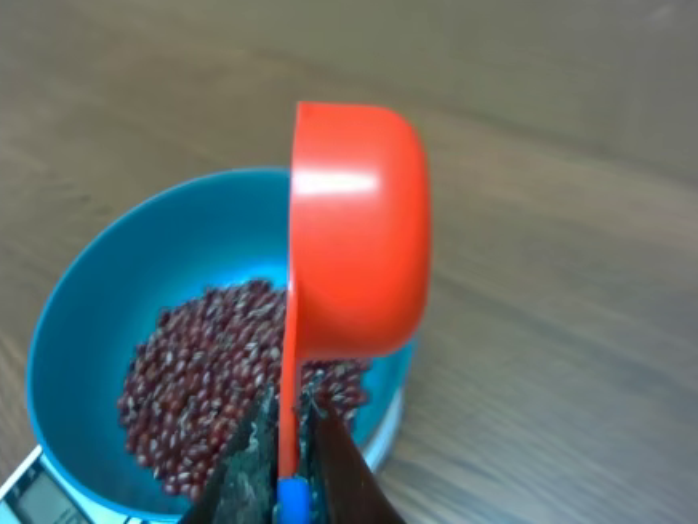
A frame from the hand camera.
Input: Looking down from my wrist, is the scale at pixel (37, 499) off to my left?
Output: yes
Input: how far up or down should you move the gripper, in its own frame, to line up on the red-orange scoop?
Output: 0.038 m up
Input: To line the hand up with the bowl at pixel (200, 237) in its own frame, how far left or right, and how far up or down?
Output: 0.060 m left, 0.053 m down
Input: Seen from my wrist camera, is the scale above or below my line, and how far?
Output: 0.163 m down
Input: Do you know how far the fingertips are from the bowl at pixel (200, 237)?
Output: 0.209 m
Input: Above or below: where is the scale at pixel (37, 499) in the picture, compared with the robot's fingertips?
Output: below
